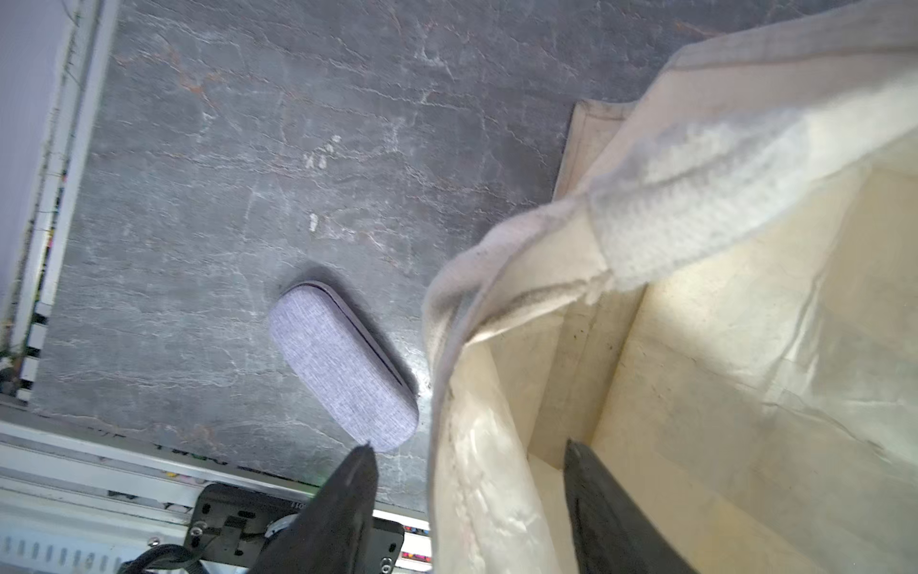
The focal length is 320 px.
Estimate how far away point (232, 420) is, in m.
0.298
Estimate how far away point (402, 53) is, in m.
0.266
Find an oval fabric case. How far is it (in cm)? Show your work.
Location: (330, 349)
Endpoints: (284, 293), (403, 442)
Size in the image = √((403 - 284)² + (442 - 293)²) = 191 px
Physical size ≈ 15.9 cm
Distance = focal length · physical size / size in the image = 320 · 15.9 / 191 = 26.6 cm
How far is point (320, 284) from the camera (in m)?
0.272
